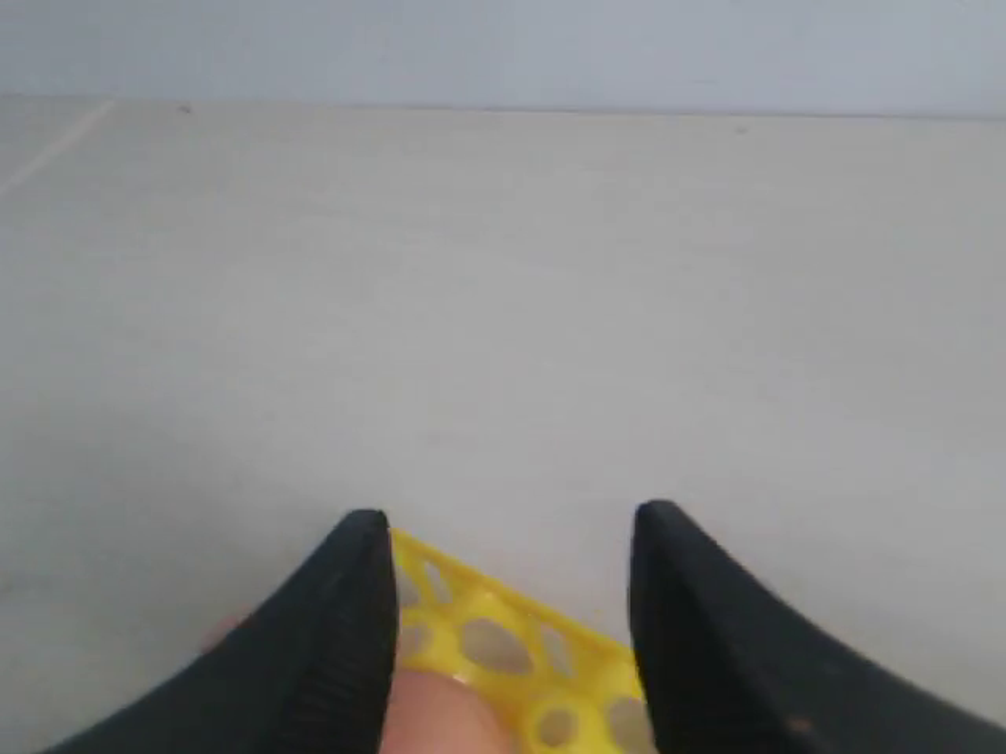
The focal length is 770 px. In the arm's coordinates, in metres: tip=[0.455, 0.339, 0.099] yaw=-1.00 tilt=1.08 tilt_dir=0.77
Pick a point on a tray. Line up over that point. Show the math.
Tray: at (519, 636)
Spot straight below the gripper: (640, 729)
Error right in the image ≈ -0.033 m
Error up in the image ≈ 0.028 m
Image right, in the arm's axes = (cos(yaw), sin(yaw)) = (cos(-1.00), sin(-1.00)) = (0.540, -0.841)
Image up, in the arm's axes = (-sin(yaw), cos(yaw)) = (0.841, 0.540)
Move = error right * image right + error up * image up = -0.033 * (0.540, -0.841) + 0.028 * (0.841, 0.540) = (0.006, 0.043) m
Goal = tip + move = (0.455, 0.339) + (0.006, 0.043) = (0.461, 0.382) m
Length of the move = sqrt(0.006^2 + 0.043^2) = 0.043 m
Lined up before moving (within 0.02 m)? 0.043 >= 0.02, so no
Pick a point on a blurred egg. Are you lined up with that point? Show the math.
Blurred egg: at (448, 713)
Spot straight below the gripper: (640, 729)
Error right in the image ≈ -0.036 m
Error up in the image ≈ -0.002 m
Image right, in the arm's axes = (cos(yaw), sin(yaw)) = (cos(-1.00), sin(-1.00)) = (0.540, -0.841)
Image up, in the arm's axes = (-sin(yaw), cos(yaw)) = (0.841, 0.540)
Move = error right * image right + error up * image up = -0.036 * (0.540, -0.841) + (-0.002) * (0.841, 0.540) = (-0.021, 0.029) m
Goal = tip + move = (0.455, 0.339) + (-0.021, 0.029) = (0.434, 0.368) m
Length of the move = sqrt((-0.021)^2 + 0.029^2) = 0.036 m
Lined up (within 0.02 m)? 0.036 >= 0.02, so no
